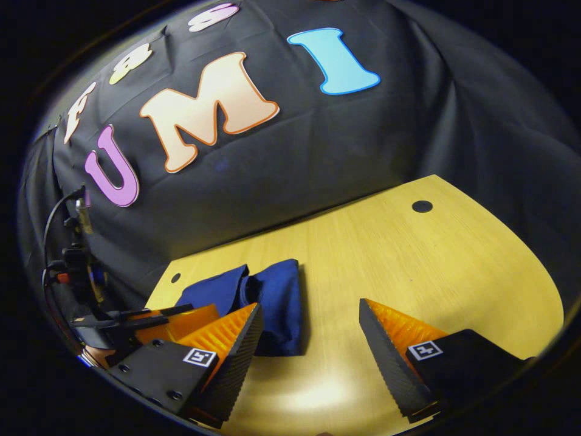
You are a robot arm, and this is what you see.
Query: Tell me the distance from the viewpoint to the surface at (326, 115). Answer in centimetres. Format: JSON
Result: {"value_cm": 42.5}
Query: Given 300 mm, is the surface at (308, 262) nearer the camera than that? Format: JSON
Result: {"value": false}
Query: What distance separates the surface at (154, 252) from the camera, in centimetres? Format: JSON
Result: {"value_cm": 64.2}
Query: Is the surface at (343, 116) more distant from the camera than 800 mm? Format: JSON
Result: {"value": false}
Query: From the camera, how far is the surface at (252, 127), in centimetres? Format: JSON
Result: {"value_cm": 44.2}
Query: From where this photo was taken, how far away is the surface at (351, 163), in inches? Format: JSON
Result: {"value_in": 19.4}
